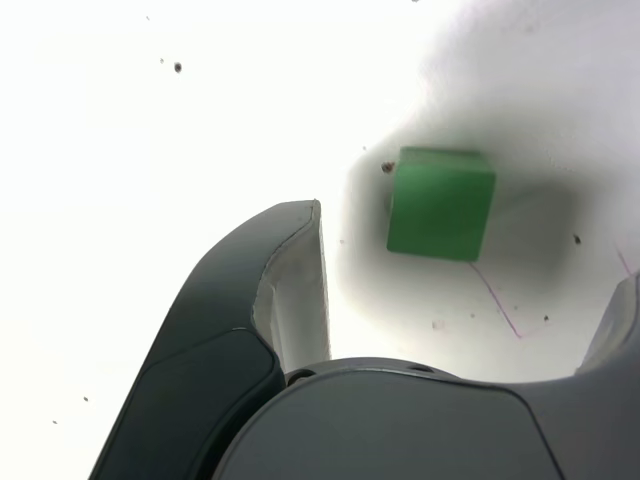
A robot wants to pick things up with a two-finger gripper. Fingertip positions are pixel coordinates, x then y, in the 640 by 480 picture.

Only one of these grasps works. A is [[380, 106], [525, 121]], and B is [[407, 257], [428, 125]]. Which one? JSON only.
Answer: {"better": "B", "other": "misses"}

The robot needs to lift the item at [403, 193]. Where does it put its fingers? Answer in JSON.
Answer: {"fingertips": [[370, 188], [501, 206]]}

